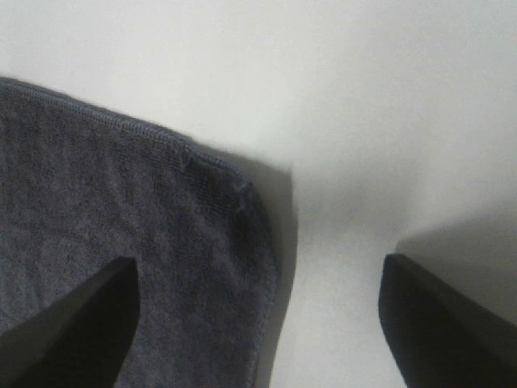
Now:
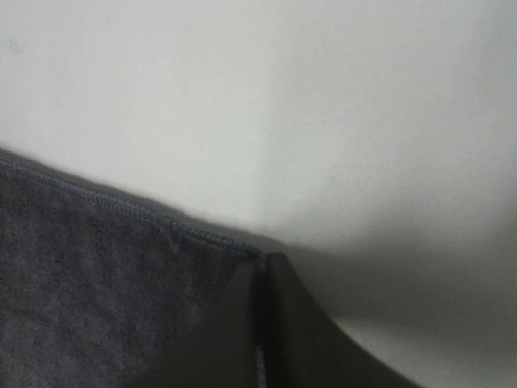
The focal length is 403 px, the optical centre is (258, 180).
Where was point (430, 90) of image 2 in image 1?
[406, 12]
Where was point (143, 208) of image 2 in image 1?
[159, 133]
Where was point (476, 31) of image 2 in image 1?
out of view
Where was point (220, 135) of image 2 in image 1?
[226, 63]
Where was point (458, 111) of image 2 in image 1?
[430, 30]
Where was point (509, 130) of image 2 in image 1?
[472, 46]
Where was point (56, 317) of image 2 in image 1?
[87, 233]
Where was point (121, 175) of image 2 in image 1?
[141, 103]
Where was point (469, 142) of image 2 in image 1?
[438, 59]
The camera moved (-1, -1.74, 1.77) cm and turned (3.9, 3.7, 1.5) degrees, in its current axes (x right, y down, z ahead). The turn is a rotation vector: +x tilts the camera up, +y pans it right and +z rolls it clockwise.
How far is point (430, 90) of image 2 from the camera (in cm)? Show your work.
Same point in image 1: (406, 12)
Lens distortion: small
Corrected for the turn = (406, 12) rotated by (-3.9, -3.7, -1.5) degrees = (370, 43)
Disparity in x = 370 - 430 = -60 px
Pixels from centre = 370 - 258 = 112 px
Depth = (focal length * move right - pixels from centre * move ahead) / disparity = (403 * (-1) - 112 * 1.77) / (-60) = (-403 - 198.24) / (-60) = -601.24 / (-60) = 10.0 cm
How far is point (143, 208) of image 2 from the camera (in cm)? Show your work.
Same point in image 1: (159, 133)
Lens distortion: small
Corrected for the turn = (159, 133) rotated by (-3.9, -3.7, -1.5) degrees = (131, 163)
Disparity in y = 163 - 208 = -45 px
Pixels from centre = 163 - 180 = -17 px
Depth = (focal length * move down - pixels from centre * move ahead) / disparity = (403 * (-1.74) - (-17) * 1.77) / (-45) = (-701.22 - (-30.09)) / (-45) = -671.13 / (-45) = 14.9 cm
